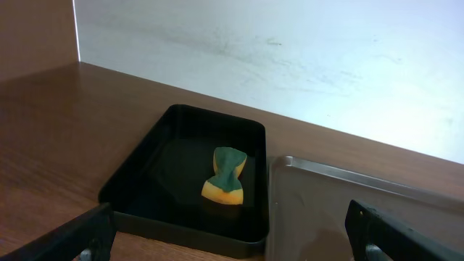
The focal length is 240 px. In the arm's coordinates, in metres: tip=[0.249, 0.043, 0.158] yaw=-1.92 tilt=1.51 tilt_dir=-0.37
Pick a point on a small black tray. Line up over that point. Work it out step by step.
Small black tray: at (164, 213)
Going straight down, the gripper lands: below the image
Error right in the image ~ -0.050 m
Error up in the image ~ 0.136 m
Image right, in the arm's axes = (cos(yaw), sin(yaw)) = (cos(-1.92), sin(-1.92)) = (-0.342, -0.940)
Image up, in the arm's axes = (-sin(yaw), cos(yaw)) = (0.940, -0.342)
Move = error right * image right + error up * image up = -0.050 * (-0.342, -0.940) + 0.136 * (0.940, -0.342) = (0.145, 0.000) m
New position = tip + move = (0.249, 0.043) + (0.145, 0.000) = (0.394, 0.043) m
Length of the move = sqrt(0.145**2 + 0.000**2) = 0.145 m
Lined up already (within 0.02 m)? 0.145 >= 0.02, so no
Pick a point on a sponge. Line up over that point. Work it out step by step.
Sponge: at (222, 191)
Going straight down, the gripper lands: below the image
Error right in the image ~ 0.018 m
Error up in the image ~ 0.165 m
Image right, in the arm's axes = (cos(yaw), sin(yaw)) = (cos(-1.92), sin(-1.92)) = (-0.342, -0.940)
Image up, in the arm's axes = (-sin(yaw), cos(yaw)) = (0.940, -0.342)
Move = error right * image right + error up * image up = 0.018 * (-0.342, -0.940) + 0.165 * (0.940, -0.342) = (0.149, -0.073) m
New position = tip + move = (0.249, 0.043) + (0.149, -0.073) = (0.398, -0.030) m
Length of the move = sqrt(0.149**2 + (-0.073)**2) = 0.166 m
Lined up already (within 0.02 m)? 0.166 >= 0.02, so no
